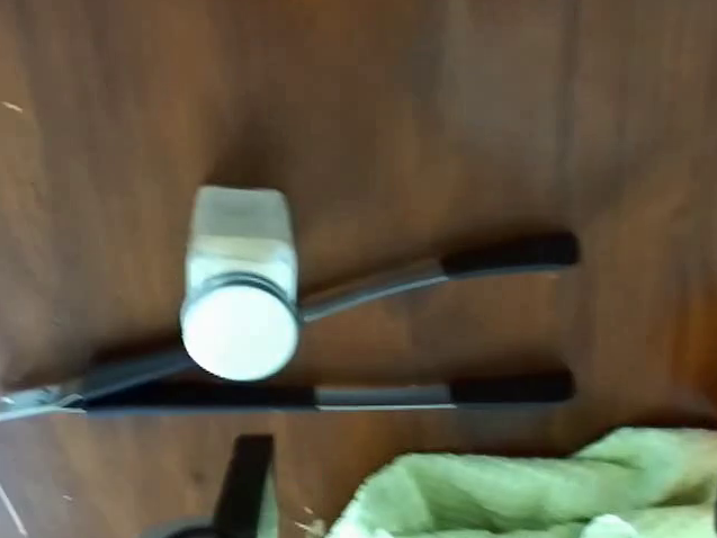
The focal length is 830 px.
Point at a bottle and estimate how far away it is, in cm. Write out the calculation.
Pixel: (242, 270)
Edges: (186, 280), (296, 287)
Apparent span = √((296 − 186)² + (287 − 280)²) = 110 px
Actual span ≈ 4.3 cm
Distance = focal length × actual span / apparent span = 830 × 4.3 / 110 = 32.4 cm
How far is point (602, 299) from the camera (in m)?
0.451
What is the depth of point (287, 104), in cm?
37.5
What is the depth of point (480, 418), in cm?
48.6
